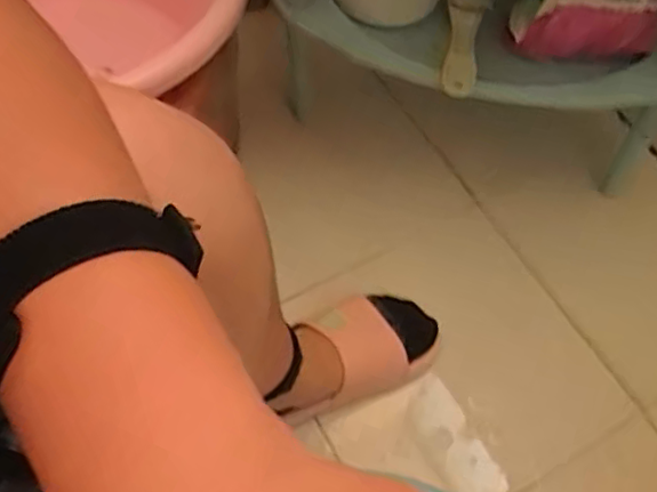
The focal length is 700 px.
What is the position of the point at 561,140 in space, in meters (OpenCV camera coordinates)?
(0.292, -0.132, 0.853)

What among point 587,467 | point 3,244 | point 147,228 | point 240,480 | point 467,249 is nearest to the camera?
point 240,480

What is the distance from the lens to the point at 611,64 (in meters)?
0.69

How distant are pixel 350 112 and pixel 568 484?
0.52 m

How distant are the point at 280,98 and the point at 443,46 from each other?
0.908 ft

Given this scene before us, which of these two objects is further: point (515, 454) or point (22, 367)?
point (515, 454)

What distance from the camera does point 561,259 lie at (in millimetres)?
793

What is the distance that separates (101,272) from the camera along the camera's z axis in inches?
7.82

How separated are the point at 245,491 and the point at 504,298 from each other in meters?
0.64

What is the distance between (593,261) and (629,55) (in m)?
0.24

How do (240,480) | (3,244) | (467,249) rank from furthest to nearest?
(467,249) > (3,244) > (240,480)

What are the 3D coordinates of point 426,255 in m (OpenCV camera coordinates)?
(0.121, 0.011, 0.852)

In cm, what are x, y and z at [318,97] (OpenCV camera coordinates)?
(-1.3, -19.3, 90.5)

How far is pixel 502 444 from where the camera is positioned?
72.1 centimetres

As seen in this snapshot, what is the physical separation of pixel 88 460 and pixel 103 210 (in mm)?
75

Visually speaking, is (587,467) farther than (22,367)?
Yes

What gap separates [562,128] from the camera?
0.83 metres

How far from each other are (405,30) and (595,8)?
0.618 feet

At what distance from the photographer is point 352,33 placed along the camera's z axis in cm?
69.9

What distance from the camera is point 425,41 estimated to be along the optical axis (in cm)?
68.5

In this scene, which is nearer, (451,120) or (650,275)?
(650,275)

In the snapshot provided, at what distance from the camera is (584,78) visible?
26.27 inches

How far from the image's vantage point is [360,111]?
3.066 ft
